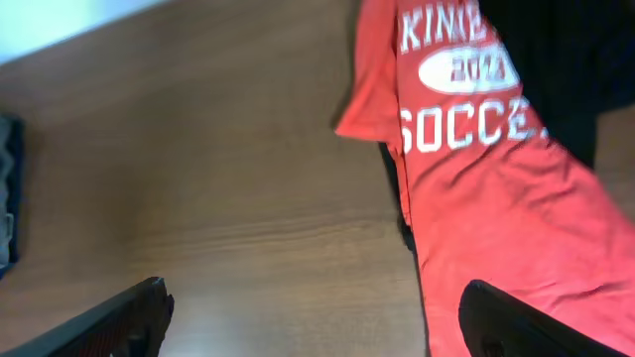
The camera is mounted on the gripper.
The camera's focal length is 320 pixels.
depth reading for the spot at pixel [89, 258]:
53 centimetres.
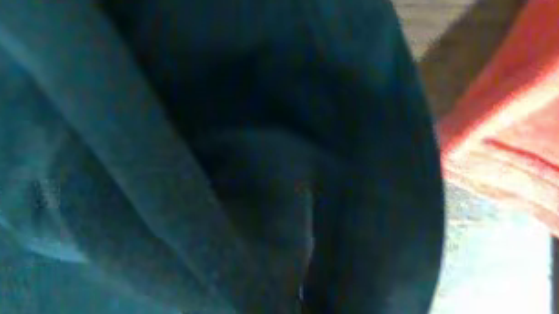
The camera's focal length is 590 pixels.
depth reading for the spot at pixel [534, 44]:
17 centimetres.
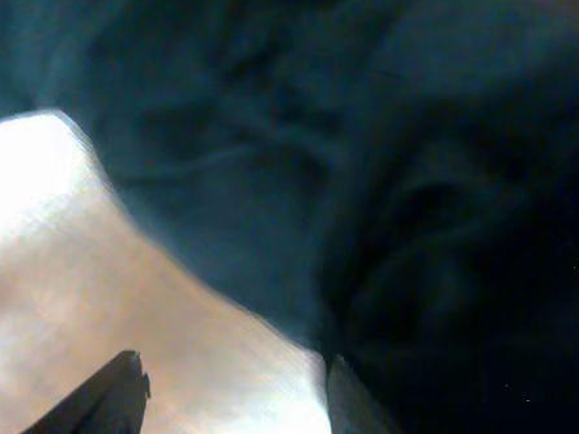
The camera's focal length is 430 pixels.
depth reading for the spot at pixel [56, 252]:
20 centimetres.
